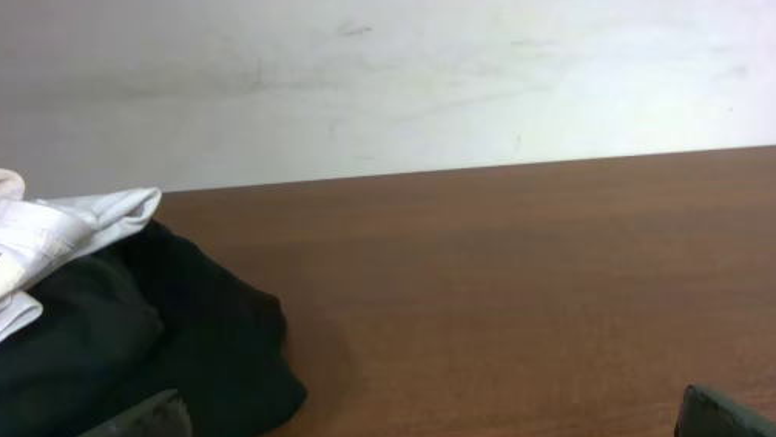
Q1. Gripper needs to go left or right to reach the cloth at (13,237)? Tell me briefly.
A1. Left, as far as I can tell.

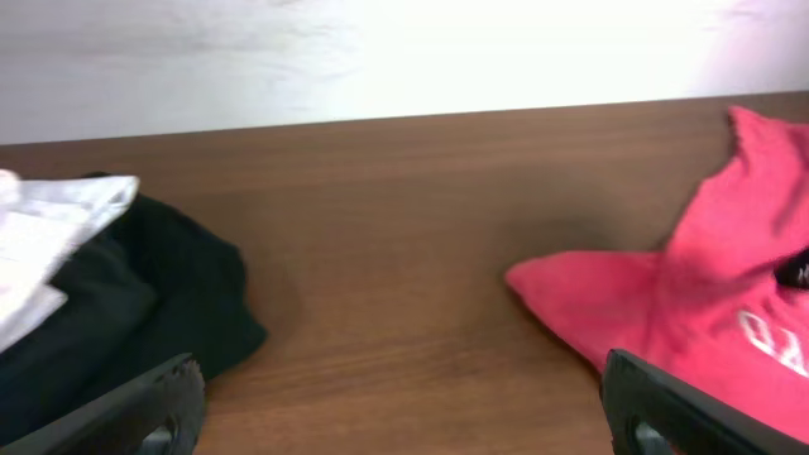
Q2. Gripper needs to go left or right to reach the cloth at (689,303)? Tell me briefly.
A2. Right, as far as I can tell.

